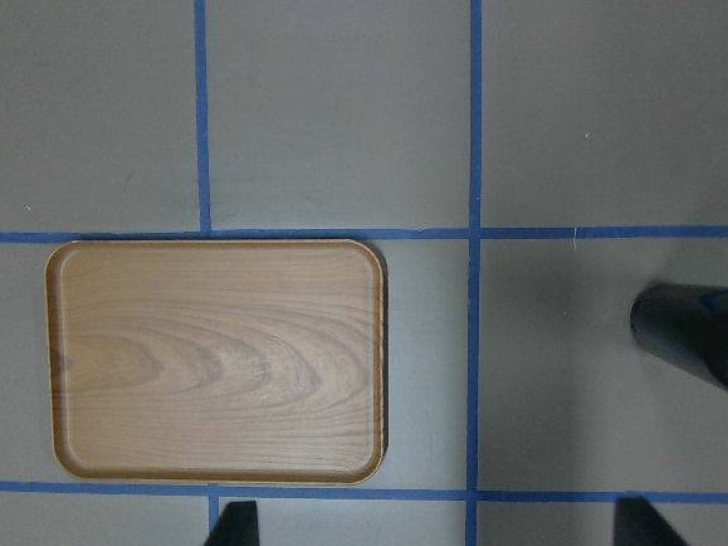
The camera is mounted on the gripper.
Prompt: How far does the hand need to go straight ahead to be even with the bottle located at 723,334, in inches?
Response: About 8.1 in.

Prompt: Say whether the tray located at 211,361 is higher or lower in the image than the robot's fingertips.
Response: The tray located at 211,361 is higher in the image.

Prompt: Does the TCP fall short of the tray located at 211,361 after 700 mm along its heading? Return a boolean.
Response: False

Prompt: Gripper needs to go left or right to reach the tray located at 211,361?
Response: Going by the photo, left.

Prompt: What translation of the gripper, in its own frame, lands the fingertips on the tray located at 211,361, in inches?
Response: It's 6.9 in to the left, 1.4 in down and 14.8 in forward.

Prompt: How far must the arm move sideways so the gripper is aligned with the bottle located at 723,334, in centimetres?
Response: About 19.8 cm to the right.

